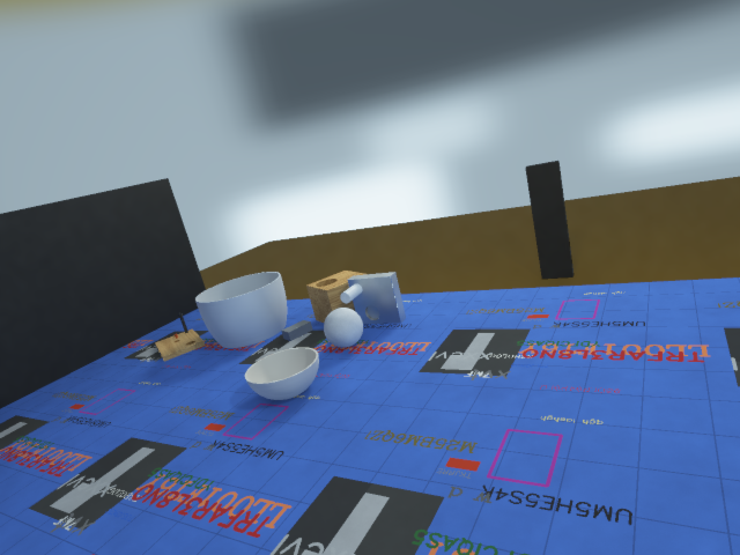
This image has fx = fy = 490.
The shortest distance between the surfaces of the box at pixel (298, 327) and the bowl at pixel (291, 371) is 15.6 centimetres.
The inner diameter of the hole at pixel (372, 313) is 3.0 centimetres.
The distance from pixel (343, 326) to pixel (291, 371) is 10.9 centimetres.
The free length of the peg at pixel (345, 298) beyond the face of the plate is 4.5 centimetres.
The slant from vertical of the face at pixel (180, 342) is 88 degrees.
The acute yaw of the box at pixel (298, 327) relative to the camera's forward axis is 54 degrees.
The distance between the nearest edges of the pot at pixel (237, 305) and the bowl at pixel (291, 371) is 18.9 centimetres.
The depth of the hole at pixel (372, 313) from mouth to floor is 0.8 centimetres.
